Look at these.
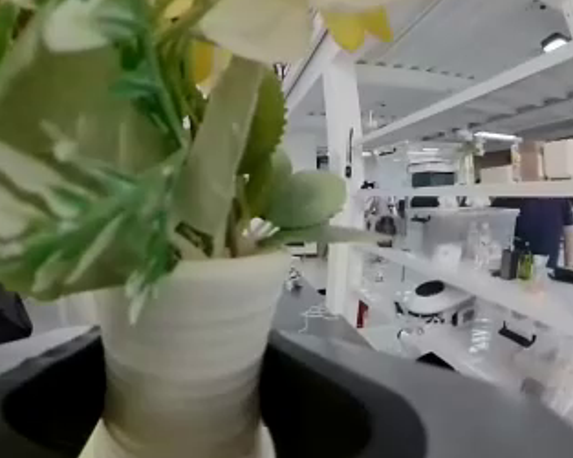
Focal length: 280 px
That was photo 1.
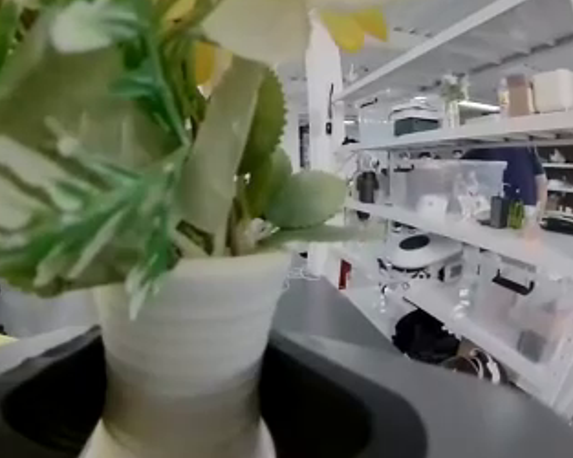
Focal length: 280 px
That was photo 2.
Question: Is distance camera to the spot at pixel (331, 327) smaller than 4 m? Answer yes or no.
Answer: yes

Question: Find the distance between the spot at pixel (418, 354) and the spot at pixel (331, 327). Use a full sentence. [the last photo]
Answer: The 3D distance between the spot at pixel (418, 354) and the spot at pixel (331, 327) comes to 0.56 m.

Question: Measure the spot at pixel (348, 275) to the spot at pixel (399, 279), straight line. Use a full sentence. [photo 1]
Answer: The actual distance between the spot at pixel (348, 275) and the spot at pixel (399, 279) is close to 0.51 m.

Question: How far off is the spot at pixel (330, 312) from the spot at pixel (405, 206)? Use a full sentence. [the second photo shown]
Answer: The segment joining the spot at pixel (405, 206) and the spot at pixel (330, 312) has a length of 0.91 m.

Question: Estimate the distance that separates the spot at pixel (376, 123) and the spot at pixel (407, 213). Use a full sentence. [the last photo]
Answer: Measured in 3D, the distance from the spot at pixel (376, 123) to the spot at pixel (407, 213) is 0.61 m.

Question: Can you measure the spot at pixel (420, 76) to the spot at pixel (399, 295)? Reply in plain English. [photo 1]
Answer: Straight-line distance, the spot at pixel (420, 76) to the spot at pixel (399, 295): 2.70 m.

